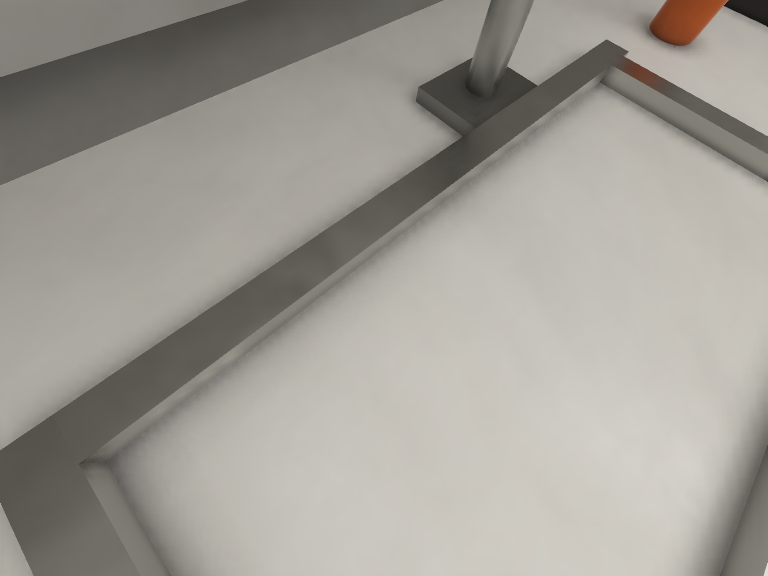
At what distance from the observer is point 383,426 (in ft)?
0.834

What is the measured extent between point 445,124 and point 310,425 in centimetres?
38.7

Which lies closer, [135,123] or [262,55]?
[135,123]

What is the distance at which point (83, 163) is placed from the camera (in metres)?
0.338

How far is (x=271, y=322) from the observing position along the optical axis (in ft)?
0.858

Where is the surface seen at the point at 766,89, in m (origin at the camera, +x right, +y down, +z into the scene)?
(0.635, -0.329, 0.533)

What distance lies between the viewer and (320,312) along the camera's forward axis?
291mm

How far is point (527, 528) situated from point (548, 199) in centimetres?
32.7

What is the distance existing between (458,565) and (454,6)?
2.494 ft

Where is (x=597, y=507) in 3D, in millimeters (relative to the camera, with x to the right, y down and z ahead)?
(162, 166, 244)

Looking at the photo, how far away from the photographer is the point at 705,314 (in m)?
0.329

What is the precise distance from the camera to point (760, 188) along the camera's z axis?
16.63 inches

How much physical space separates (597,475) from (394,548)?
16.7 centimetres

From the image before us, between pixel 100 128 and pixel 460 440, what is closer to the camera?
pixel 460 440

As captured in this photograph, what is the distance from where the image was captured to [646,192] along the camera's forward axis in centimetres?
39.9

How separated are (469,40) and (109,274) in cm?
58.7

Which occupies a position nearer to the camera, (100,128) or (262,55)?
(100,128)

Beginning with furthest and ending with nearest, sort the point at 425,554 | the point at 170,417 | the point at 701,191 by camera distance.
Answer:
1. the point at 701,191
2. the point at 170,417
3. the point at 425,554

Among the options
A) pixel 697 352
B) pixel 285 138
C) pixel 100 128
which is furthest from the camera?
pixel 100 128

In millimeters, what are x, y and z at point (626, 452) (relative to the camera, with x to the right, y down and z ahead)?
(198, 135, 263)

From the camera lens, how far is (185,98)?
0.713 metres

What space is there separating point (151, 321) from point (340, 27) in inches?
36.90

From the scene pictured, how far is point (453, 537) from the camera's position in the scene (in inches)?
8.94
